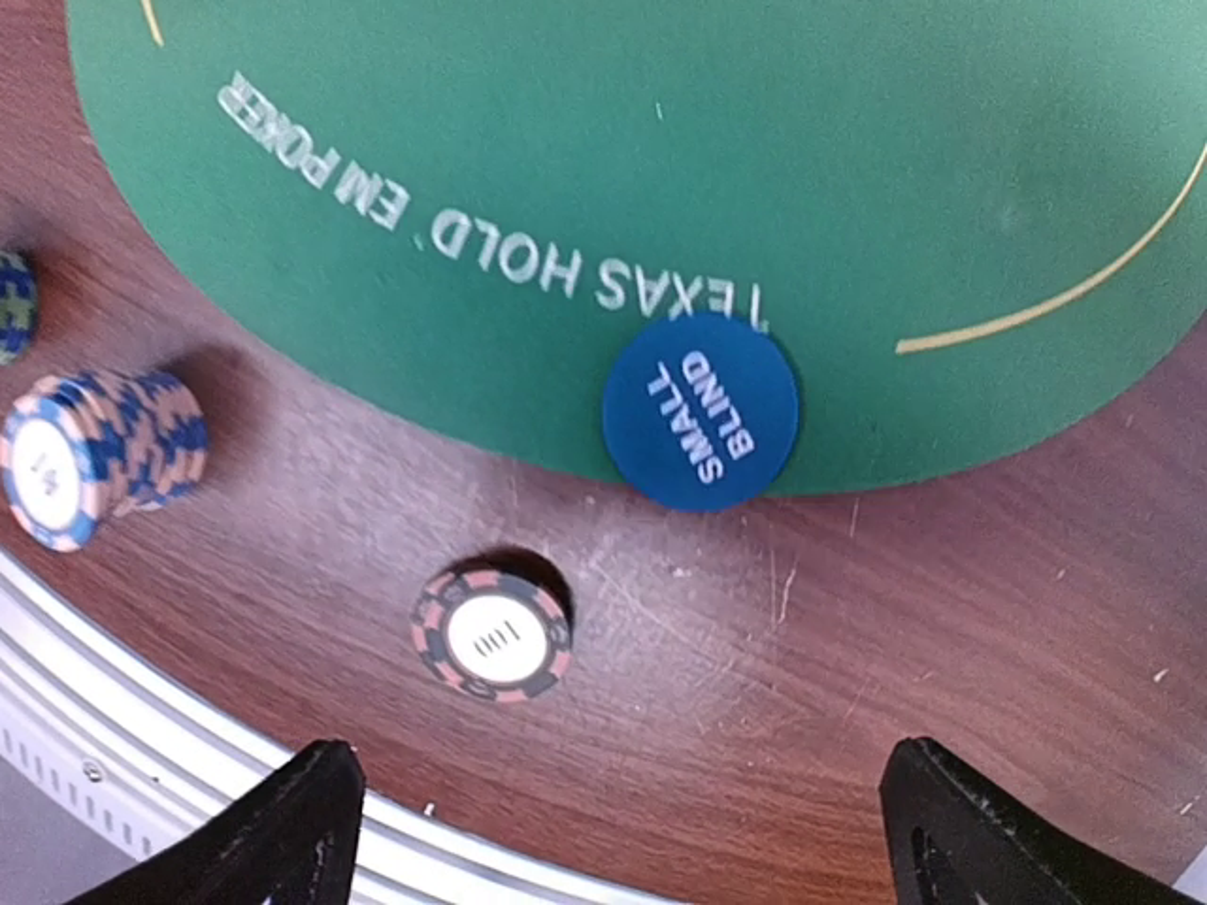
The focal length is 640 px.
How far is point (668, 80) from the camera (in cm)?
14.2
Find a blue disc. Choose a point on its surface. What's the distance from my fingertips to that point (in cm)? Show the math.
Where the fingertips would meet: pixel (623, 790), depth ≈ 9.2 cm
Blue disc: pixel (702, 396), depth ≈ 15.3 cm
Ahead = object depth − fingertip depth = 15.3 − 9.2 = 6.1 cm
Right of the fingertips ≈ 2.0 cm
Down from the fingertips ≈ -6.7 cm
Distance = √(ahead² + right² + down²) = √(6.1² + 2.0² + (-6.7)²) = 9.3 cm
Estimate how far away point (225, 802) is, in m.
0.19
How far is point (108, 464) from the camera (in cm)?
12.0
